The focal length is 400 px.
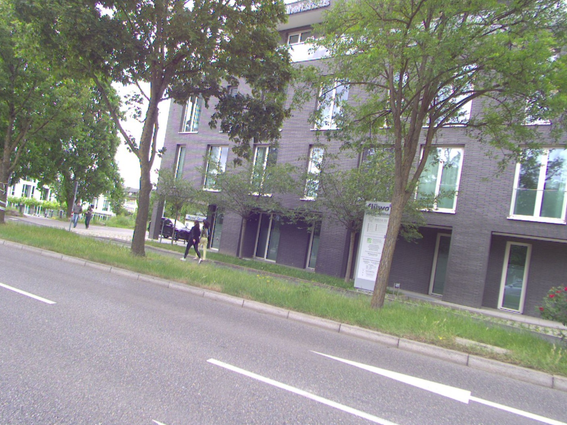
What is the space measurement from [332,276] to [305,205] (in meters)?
3.09

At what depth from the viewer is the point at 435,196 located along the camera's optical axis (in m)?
15.2

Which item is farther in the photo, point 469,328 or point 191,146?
point 191,146

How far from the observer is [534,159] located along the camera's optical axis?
9.90m

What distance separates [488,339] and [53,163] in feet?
115

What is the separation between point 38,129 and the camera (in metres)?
18.3

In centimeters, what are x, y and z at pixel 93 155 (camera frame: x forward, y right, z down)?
(3651, -1792, -517)

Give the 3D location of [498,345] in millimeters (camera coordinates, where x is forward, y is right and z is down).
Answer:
(7204, 3745, 2247)

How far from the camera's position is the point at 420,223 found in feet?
49.8

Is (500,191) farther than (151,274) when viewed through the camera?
Yes

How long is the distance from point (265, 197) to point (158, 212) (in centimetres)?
965

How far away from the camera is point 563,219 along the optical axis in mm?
14919

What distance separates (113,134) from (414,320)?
1356 inches

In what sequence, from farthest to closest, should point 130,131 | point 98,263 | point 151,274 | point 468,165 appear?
point 468,165 → point 130,131 → point 98,263 → point 151,274

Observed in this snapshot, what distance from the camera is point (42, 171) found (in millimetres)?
30378

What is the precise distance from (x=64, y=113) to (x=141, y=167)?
6854mm

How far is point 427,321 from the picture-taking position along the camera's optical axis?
734 centimetres

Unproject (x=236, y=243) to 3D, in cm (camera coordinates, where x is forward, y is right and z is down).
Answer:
(2199, -267, 169)

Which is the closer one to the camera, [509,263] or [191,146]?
[509,263]

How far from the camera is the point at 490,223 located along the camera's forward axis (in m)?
15.8

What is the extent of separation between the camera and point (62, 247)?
1175cm

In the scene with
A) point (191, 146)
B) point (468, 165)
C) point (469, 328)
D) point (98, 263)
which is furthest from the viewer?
point (191, 146)

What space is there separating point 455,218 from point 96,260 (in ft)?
44.0
